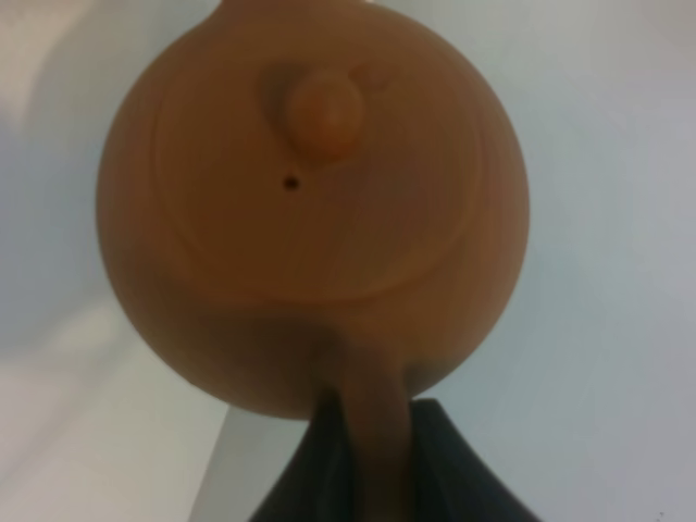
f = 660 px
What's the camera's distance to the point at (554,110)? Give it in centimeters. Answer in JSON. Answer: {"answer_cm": 34.6}
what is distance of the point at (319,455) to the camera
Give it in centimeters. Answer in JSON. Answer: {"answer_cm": 9.5}
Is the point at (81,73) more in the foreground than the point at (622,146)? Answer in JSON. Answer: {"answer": true}
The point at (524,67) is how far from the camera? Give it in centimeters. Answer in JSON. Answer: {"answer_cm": 34.1}
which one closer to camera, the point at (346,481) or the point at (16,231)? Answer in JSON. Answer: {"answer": "point at (346,481)"}
